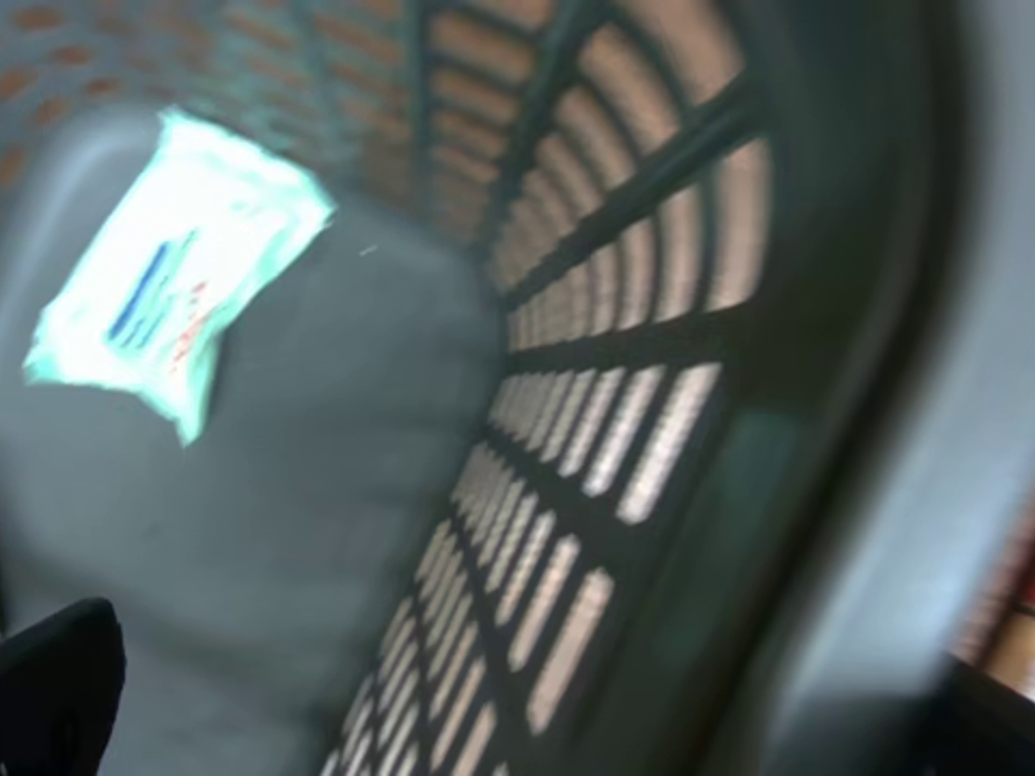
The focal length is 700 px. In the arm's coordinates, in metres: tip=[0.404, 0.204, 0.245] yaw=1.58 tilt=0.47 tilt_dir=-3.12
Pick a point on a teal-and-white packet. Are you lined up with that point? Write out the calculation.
Teal-and-white packet: at (225, 212)
Spot straight below the gripper: (454, 474)
Gap right in the picture: about -0.102 m
Gap up in the picture: about 0.113 m
Picture right, in the arm's axes = (cos(yaw), sin(yaw)) = (cos(1.58), sin(1.58)) = (-0.009, 1.000)
Picture up, in the arm's axes = (-sin(yaw), cos(yaw)) = (-1.000, -0.009)
Move = gap right * picture right + gap up * picture up = -0.102 * (-0.009, 1.000) + 0.113 * (-1.000, -0.009) = (-0.112, -0.103) m
Goal = tip + move = (0.404, 0.204) + (-0.112, -0.103) = (0.292, 0.101) m
Distance to move = sqrt((-0.112)^2 + (-0.103)^2) = 0.152 m
Lined up (within 0.02 m)? 0.152 >= 0.02, so no
